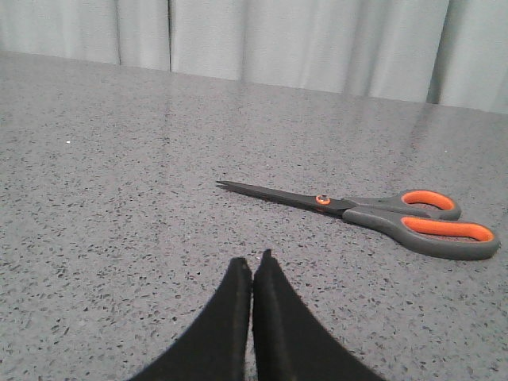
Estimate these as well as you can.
The left/right gap between the gripper fingers and the whole scissors at pixel <374, 217> measures 3.4 inches right.
The approach depth from the fingertips to the whole scissors at pixel <374, 217> is about 5.8 inches.
